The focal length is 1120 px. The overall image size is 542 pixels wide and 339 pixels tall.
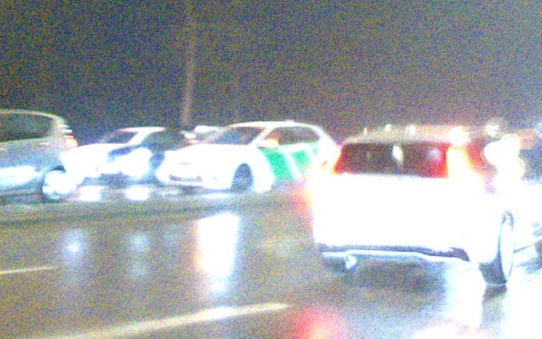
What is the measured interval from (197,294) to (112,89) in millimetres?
40132

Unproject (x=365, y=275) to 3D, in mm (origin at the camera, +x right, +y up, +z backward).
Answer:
(907, -964, -10751)

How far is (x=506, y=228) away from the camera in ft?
34.1

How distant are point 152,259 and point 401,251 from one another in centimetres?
334

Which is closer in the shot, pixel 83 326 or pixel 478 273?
pixel 83 326

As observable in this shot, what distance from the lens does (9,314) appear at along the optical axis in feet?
29.0

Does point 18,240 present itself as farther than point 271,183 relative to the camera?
No

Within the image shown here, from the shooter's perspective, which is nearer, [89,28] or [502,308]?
[502,308]

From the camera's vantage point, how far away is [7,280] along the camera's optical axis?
1057cm

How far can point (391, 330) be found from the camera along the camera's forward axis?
8.29 m

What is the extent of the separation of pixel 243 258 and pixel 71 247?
207cm

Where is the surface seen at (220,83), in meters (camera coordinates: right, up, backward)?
(-2.26, 3.74, -51.20)

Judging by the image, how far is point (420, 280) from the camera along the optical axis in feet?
34.3

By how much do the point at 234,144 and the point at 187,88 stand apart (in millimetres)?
18203

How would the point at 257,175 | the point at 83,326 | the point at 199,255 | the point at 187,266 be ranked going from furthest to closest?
the point at 257,175 > the point at 199,255 > the point at 187,266 > the point at 83,326

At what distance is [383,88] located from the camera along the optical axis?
196ft

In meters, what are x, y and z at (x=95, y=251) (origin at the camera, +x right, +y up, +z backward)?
(-1.95, -0.86, -12.71)

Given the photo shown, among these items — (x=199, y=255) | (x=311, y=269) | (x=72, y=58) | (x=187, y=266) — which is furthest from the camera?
(x=72, y=58)

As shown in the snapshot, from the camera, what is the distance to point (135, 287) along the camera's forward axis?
10.2 m

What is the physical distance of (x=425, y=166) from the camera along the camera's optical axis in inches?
387

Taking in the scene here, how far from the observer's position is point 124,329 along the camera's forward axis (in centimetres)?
823

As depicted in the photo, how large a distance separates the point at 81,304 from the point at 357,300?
2.32 meters

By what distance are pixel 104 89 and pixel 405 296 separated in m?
39.9
